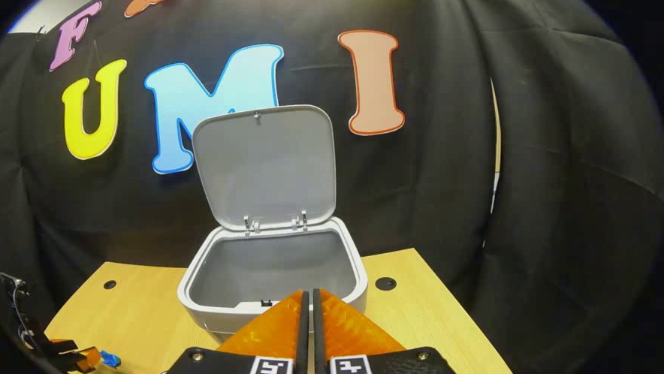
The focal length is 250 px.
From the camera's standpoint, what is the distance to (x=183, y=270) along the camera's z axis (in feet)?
2.04

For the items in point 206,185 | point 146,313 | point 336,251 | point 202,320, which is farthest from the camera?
point 146,313

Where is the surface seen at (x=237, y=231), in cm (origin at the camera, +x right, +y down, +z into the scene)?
(-15.1, 8.2, 36.1)

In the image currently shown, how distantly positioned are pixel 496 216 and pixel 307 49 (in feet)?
2.34

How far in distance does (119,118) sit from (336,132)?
1.970 ft

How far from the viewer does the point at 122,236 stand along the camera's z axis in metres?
0.54

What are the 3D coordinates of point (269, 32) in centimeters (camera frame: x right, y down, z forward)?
(-14.1, -43.0, 46.0)

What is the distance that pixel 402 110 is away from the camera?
596 millimetres

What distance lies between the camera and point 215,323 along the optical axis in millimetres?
190

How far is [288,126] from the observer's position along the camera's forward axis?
0.31m

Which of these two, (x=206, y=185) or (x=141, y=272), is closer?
(x=206, y=185)

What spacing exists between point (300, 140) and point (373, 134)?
325 millimetres

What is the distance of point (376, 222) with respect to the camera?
2.297ft

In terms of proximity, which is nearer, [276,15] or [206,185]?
[206,185]

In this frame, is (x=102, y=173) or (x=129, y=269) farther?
(x=129, y=269)

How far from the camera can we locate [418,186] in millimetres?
691

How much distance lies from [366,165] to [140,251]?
772mm

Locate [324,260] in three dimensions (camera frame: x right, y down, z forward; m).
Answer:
(-0.012, 0.145, 0.402)

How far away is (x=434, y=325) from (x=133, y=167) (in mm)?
863

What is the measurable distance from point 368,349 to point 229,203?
321 mm

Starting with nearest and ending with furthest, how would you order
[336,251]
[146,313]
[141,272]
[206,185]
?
1. [206,185]
2. [336,251]
3. [146,313]
4. [141,272]

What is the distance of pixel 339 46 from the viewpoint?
501mm

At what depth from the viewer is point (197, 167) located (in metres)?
0.31
